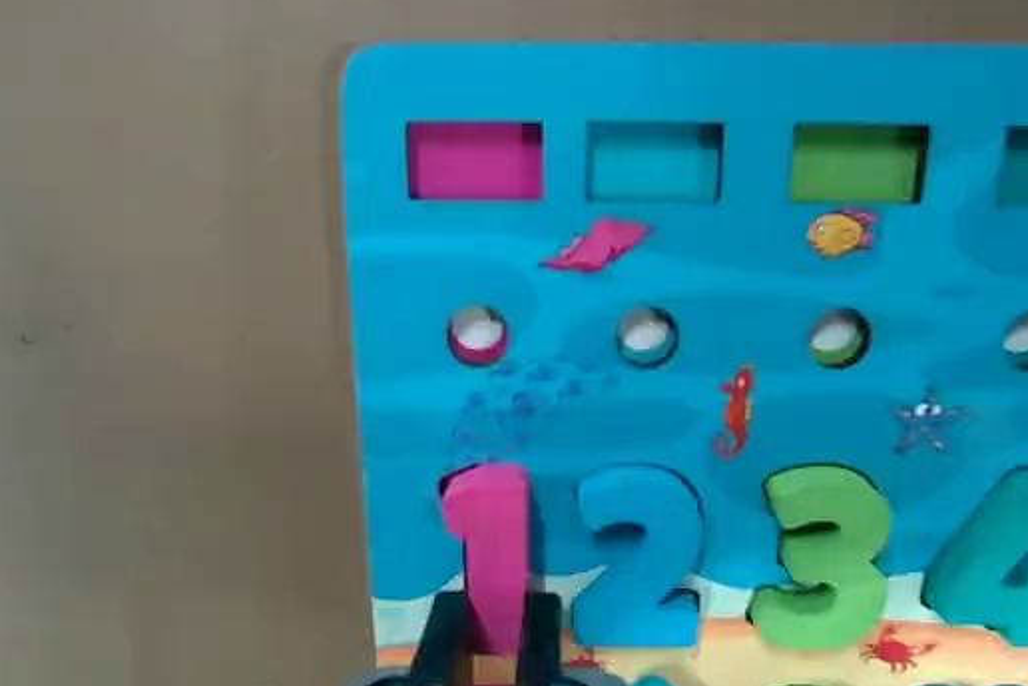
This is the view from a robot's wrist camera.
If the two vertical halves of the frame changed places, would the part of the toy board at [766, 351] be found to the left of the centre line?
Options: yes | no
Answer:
yes
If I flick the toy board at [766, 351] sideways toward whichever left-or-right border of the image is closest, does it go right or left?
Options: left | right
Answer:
right
